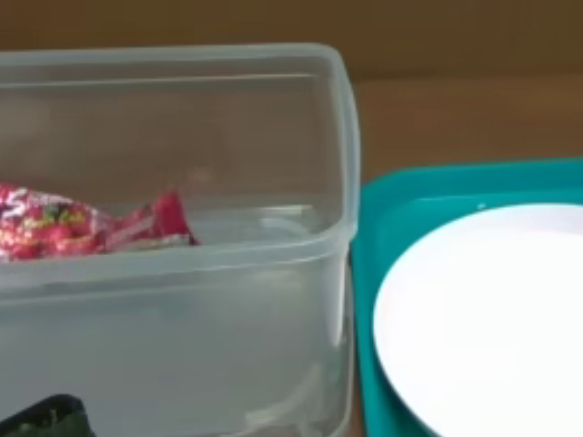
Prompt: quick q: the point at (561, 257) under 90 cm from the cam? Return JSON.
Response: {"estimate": true}

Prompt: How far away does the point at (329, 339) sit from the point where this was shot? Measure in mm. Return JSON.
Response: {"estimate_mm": 276}

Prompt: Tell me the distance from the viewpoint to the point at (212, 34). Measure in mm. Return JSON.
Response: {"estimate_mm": 603}

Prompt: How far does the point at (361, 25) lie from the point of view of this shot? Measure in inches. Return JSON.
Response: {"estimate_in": 23.3}

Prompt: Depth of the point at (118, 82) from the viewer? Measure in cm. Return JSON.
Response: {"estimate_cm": 40.1}

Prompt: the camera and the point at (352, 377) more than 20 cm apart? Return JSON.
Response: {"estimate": true}

